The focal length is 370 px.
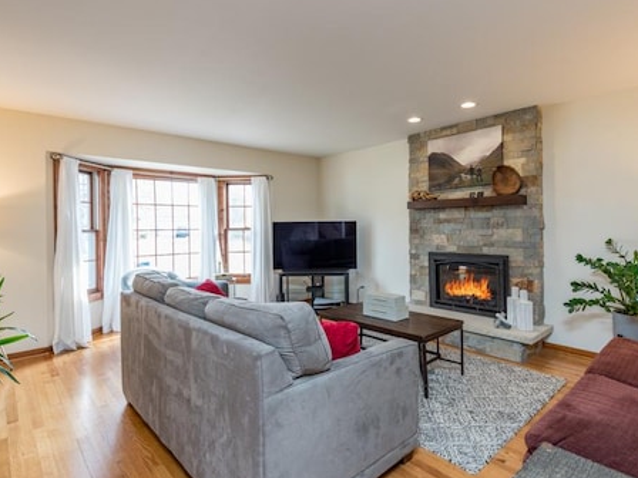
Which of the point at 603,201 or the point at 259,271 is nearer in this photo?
the point at 603,201

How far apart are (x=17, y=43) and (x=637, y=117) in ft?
15.0

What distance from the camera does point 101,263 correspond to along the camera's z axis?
189 inches

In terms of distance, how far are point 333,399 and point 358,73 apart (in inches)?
88.0

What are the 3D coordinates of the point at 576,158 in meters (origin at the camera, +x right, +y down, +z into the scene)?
(2.46, -0.77, 3.22)

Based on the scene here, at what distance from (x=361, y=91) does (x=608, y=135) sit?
2266 mm

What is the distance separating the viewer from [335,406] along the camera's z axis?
1604 millimetres

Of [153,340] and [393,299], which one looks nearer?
[153,340]

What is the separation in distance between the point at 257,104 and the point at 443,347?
9.91 ft

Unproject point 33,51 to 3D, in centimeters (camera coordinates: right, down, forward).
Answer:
(-181, -121, 257)

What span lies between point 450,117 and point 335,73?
1654mm

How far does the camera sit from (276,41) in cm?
229

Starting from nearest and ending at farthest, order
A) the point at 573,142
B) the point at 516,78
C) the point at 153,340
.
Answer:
1. the point at 153,340
2. the point at 516,78
3. the point at 573,142

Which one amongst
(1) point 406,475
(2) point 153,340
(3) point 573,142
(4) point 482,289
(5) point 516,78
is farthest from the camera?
(4) point 482,289

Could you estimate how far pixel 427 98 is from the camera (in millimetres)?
3205

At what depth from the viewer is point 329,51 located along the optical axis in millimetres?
2391

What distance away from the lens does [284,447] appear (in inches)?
57.0

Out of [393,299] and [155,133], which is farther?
[155,133]

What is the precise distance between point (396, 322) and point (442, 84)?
6.49 ft

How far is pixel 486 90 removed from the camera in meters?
2.97

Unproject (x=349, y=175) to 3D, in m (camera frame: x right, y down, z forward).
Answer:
(0.49, -0.96, 5.51)

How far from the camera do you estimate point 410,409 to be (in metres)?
1.95

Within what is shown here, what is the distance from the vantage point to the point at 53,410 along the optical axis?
287 cm
